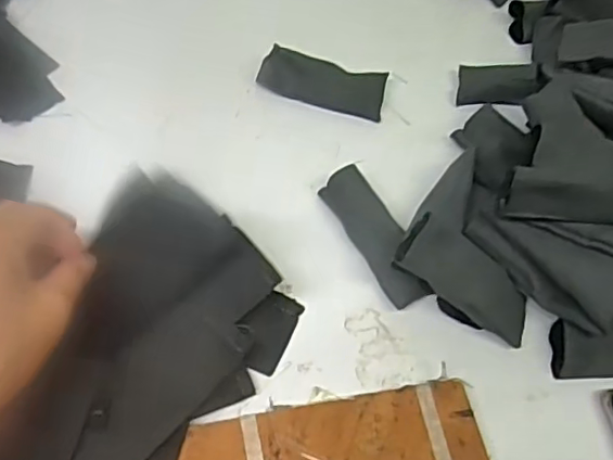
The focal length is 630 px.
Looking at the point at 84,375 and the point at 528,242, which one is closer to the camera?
the point at 84,375

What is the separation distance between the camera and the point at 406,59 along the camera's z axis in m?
0.553

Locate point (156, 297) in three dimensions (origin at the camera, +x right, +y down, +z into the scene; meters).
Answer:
(-0.087, 0.039, 0.360)

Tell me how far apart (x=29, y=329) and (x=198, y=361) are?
0.106m

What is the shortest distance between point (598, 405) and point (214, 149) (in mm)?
314

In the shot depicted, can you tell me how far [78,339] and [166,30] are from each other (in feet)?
1.027

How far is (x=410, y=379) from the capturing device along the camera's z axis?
0.404 meters

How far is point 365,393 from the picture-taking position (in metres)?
0.387

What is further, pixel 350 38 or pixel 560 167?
pixel 350 38

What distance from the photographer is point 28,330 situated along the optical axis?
0.283 meters

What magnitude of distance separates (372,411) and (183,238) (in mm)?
153

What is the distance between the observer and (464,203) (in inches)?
17.32

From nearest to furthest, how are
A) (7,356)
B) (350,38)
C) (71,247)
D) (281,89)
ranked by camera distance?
(7,356), (71,247), (281,89), (350,38)

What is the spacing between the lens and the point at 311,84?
1.678 ft

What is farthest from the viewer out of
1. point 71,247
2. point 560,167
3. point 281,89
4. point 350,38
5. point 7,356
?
point 350,38

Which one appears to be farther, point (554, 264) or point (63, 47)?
point (63, 47)

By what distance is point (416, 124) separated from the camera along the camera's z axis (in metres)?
0.513

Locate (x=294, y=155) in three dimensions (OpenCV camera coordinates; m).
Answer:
(-0.009, -0.057, 0.482)

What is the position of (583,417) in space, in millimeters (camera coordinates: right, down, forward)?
(173, 117, 405)

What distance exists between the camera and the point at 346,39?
0.559 metres

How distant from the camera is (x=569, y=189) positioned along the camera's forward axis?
0.379 metres

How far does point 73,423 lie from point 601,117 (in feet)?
1.262

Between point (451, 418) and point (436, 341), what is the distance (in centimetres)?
5.5
